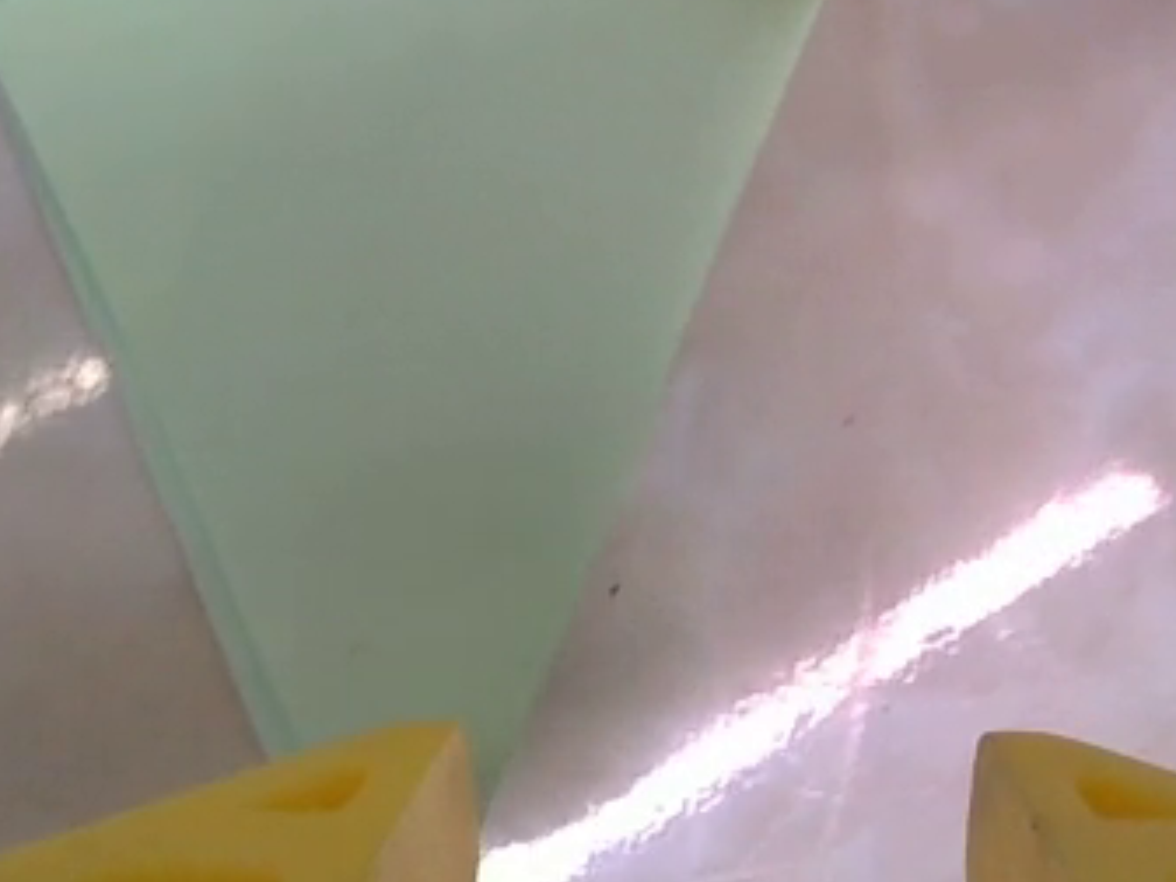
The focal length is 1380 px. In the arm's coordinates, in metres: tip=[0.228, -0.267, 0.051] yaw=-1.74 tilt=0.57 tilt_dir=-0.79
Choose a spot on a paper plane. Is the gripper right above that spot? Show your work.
Paper plane: at (369, 145)
Going straight down, the gripper lands at: (579, 652)
Gap right in the image ≈ -0.020 m
Gap up in the image ≈ 0.047 m
Image right, in the arm's axes = (cos(yaw), sin(yaw)) = (cos(-1.74), sin(-1.74)) = (-0.168, -0.986)
Image up, in the arm's axes = (-sin(yaw), cos(yaw)) = (0.986, -0.168)
Move = gap right * image right + gap up * image up = -0.020 * (-0.168, -0.986) + 0.047 * (0.986, -0.168) = (0.050, 0.012) m
Goal = tip + move = (0.228, -0.267) + (0.050, 0.012) = (0.278, -0.255) m
Length of the move = sqrt(0.050^2 + 0.012^2) = 0.051 m
Lined up (within 0.02 m)? 0.051 >= 0.02, so no
